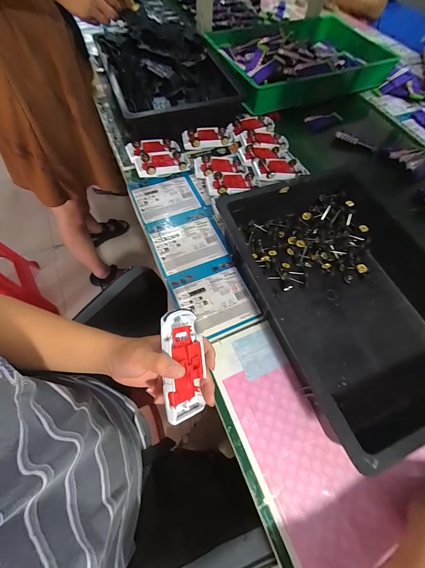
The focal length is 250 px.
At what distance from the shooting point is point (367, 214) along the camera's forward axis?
1.780 ft

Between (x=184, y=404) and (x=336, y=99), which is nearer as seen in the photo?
(x=184, y=404)

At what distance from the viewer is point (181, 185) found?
1.947 feet

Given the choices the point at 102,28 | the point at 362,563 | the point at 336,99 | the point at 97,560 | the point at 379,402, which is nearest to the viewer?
the point at 97,560

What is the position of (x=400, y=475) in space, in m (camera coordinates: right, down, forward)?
(0.262, 0.266, 0.342)

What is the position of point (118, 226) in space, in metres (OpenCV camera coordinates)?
(-0.531, -0.328, 1.392)

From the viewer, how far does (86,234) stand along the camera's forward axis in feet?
3.230

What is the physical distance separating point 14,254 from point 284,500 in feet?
4.481

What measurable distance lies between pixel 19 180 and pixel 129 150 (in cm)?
37.3

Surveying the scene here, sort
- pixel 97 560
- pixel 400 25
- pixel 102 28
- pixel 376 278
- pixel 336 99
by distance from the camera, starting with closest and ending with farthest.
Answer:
pixel 97 560, pixel 376 278, pixel 102 28, pixel 336 99, pixel 400 25

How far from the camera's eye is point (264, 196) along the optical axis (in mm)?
474

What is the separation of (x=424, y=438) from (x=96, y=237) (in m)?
1.392

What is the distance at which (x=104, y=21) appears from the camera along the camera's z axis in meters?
0.551

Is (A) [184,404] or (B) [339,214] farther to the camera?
(B) [339,214]

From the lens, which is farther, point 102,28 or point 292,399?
point 102,28

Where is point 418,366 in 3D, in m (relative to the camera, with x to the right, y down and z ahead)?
(0.350, 0.139, 0.416)

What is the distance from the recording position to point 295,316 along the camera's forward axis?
1.469 feet

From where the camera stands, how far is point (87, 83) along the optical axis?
633 mm

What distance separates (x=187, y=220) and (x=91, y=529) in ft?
1.619

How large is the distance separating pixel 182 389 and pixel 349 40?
1377mm

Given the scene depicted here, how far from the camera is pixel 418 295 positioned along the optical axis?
46.2cm

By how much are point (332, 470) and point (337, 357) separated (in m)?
0.163
